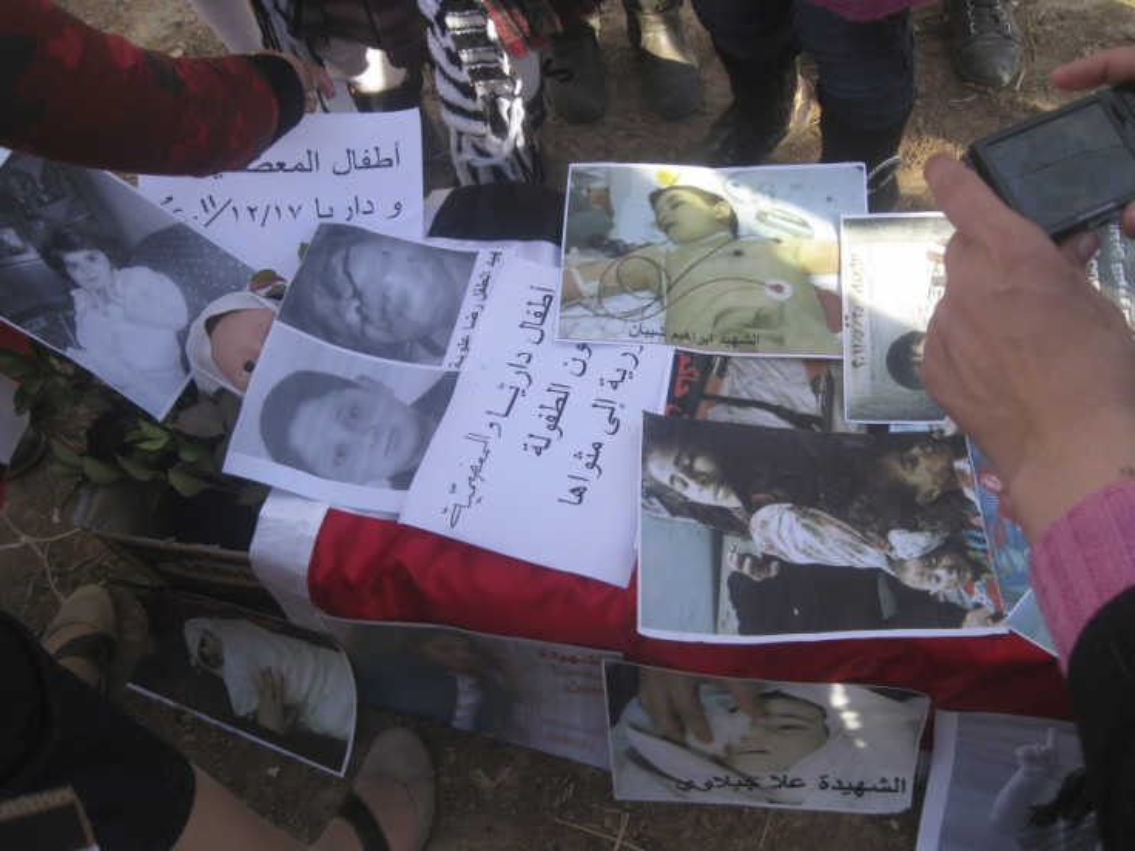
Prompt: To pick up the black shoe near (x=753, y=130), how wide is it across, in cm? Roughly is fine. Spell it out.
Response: nine centimetres

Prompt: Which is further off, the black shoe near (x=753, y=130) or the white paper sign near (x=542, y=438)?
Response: the black shoe

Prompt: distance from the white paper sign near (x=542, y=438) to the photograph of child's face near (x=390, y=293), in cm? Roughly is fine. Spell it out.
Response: twenty-two centimetres

